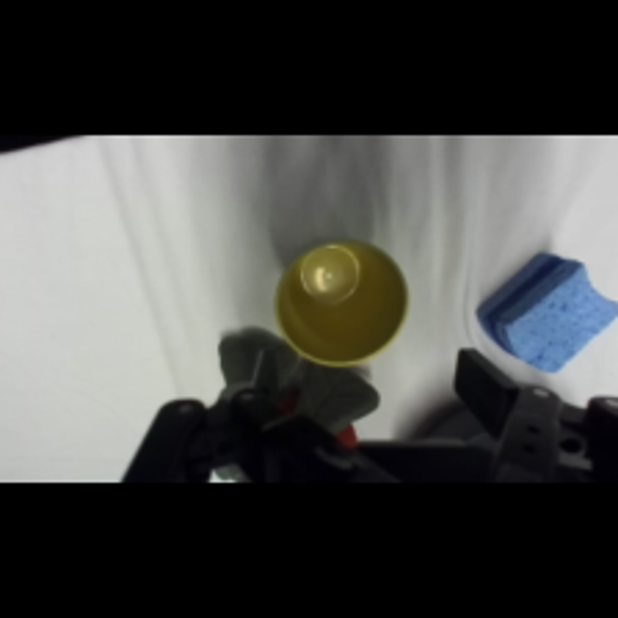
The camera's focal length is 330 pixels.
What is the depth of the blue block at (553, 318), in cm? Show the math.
Actual span ≈ 7.2 cm
Edge pixels: (514, 277), (581, 349)
Span in pixels = √((581 - 514)² + (349 - 277)²) = 98 px
Distance = focal length × actual span / span in pixels = 330 × 7.2 / 98 = 24.2 cm
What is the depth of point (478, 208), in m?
0.255
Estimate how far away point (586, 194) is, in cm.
25.3
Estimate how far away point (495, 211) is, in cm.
25.6
